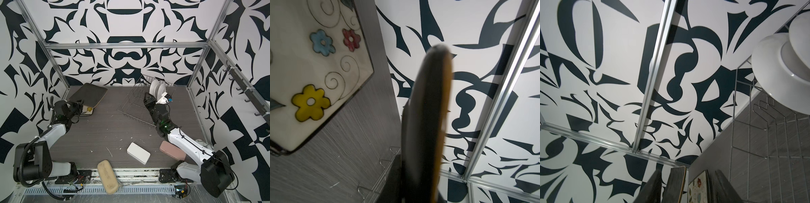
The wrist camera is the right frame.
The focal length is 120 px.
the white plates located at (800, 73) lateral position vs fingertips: Right by 8.0 inches
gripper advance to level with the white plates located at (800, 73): 5.8 inches
